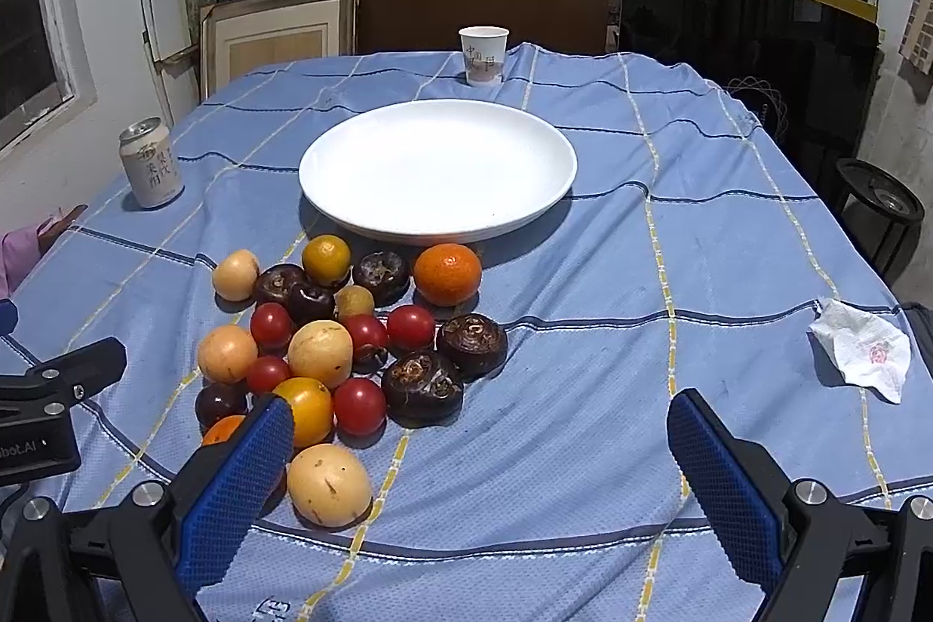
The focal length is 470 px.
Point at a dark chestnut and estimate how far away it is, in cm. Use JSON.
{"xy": [424, 385], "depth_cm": 24.6}
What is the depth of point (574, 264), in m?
0.349
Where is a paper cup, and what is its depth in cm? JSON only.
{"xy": [482, 44], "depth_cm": 61.7}
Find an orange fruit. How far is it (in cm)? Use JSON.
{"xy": [444, 269], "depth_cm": 30.2}
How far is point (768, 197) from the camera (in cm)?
41.6
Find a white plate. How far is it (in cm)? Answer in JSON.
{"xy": [419, 170], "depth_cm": 45.3}
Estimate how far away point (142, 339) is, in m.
0.285
